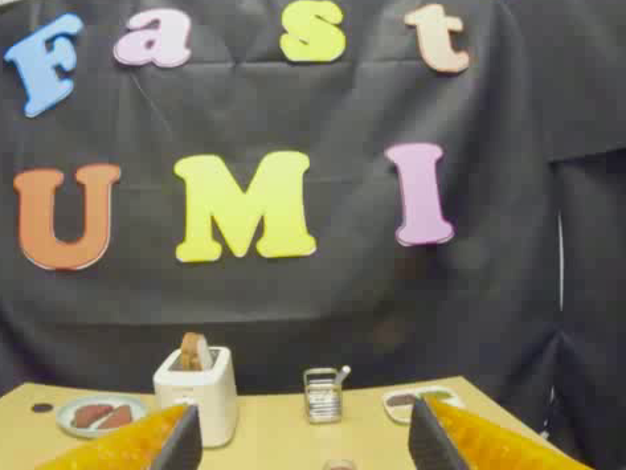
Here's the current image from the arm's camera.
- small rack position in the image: 323,395
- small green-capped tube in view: no
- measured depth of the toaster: 66.4 cm
